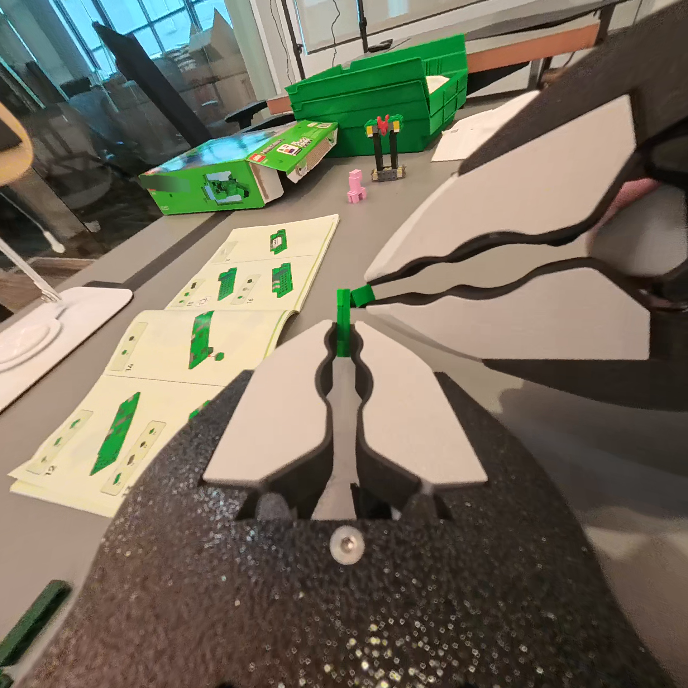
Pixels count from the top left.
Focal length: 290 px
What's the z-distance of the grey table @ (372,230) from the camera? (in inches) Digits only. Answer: 14.6
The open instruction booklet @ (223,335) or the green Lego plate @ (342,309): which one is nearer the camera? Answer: green Lego plate
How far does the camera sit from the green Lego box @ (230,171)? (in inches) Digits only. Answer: 18.6
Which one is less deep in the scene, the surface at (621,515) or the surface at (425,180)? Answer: surface at (621,515)
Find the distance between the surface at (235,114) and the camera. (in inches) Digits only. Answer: 50.8
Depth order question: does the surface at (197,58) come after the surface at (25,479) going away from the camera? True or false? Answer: true
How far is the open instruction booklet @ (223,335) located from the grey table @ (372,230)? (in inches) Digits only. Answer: 8.9
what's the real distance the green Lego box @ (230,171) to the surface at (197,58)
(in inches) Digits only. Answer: 167.7
